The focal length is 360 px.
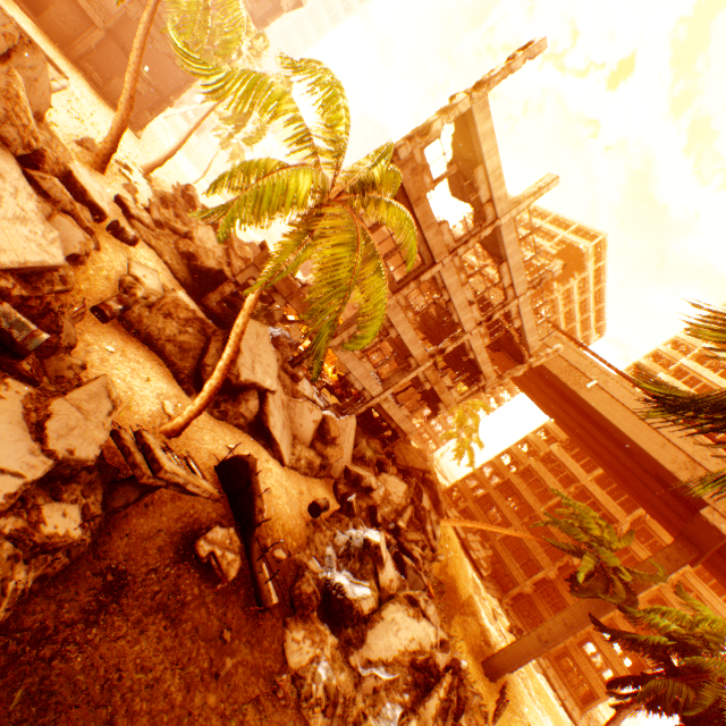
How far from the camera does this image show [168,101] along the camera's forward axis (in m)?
27.7

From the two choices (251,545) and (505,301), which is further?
(505,301)

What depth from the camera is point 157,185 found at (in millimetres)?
22516

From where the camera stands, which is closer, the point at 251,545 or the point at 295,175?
the point at 295,175

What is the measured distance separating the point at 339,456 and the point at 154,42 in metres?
30.2

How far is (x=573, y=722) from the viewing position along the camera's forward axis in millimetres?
30688

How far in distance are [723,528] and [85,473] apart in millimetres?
30490

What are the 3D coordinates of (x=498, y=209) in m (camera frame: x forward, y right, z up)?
(15.35, 5.73, 6.50)

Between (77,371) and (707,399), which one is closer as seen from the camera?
(707,399)

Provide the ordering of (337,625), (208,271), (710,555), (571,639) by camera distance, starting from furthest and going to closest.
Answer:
(571,639)
(710,555)
(208,271)
(337,625)

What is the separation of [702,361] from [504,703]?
147 feet

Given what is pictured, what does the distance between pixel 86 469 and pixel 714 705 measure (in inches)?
984

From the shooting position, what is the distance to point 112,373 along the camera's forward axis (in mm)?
9062

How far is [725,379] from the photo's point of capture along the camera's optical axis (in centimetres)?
4250

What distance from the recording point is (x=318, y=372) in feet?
23.1

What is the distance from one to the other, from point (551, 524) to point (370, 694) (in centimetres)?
1709

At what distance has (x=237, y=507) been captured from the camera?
908 centimetres

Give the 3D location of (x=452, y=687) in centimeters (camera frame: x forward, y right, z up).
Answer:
(970, 238, -868)

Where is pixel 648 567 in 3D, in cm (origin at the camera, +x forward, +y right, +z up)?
(2403, 1889, -1356)

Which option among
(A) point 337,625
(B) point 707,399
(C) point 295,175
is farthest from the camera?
(A) point 337,625

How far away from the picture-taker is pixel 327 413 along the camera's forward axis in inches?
648

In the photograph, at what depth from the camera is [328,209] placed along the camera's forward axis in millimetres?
7398

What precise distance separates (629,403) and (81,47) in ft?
145
